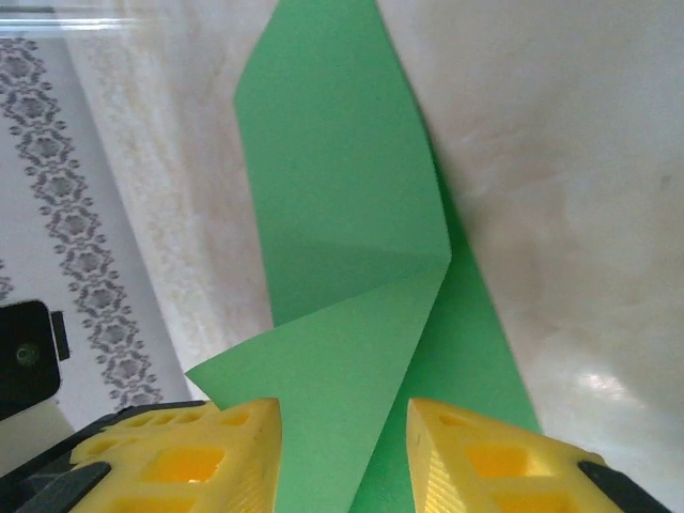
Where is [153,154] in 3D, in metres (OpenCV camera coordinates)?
(-0.163, -0.092, 0.361)

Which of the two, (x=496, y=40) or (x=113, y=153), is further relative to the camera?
(x=113, y=153)

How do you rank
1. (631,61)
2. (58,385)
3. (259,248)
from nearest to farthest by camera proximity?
(631,61)
(58,385)
(259,248)

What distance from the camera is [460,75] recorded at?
94 millimetres

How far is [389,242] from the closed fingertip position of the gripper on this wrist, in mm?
58

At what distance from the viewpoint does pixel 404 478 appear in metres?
0.156

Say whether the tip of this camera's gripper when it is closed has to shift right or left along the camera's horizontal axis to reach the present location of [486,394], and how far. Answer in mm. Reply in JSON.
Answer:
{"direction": "right", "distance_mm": 39}

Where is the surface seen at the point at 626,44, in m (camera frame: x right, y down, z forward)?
(0.046, -0.035, 0.067)

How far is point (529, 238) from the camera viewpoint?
92 millimetres

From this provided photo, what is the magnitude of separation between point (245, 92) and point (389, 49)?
0.307 ft

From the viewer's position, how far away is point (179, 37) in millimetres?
228

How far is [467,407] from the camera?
120mm

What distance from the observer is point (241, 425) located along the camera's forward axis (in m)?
0.076

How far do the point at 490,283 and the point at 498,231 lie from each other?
0.047ft

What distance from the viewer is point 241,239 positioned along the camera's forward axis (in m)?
0.244

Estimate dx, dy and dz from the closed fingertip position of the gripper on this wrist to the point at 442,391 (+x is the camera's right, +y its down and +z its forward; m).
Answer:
(0.029, 0.004, 0.032)

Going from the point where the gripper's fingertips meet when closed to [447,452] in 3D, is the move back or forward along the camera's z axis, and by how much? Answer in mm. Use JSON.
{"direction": "back", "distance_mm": 27}

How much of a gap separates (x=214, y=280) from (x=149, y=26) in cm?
17.6

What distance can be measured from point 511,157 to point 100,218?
2.284ft

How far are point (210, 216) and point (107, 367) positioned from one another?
19.62 inches

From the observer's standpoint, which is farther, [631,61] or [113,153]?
[113,153]

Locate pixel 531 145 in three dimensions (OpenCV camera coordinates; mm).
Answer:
(39, -23, 85)

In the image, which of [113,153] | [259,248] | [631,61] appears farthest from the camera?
[113,153]

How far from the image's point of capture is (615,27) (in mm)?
68

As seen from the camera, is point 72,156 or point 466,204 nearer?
point 466,204

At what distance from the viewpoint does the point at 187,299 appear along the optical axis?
437 millimetres

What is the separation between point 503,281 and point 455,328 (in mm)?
22
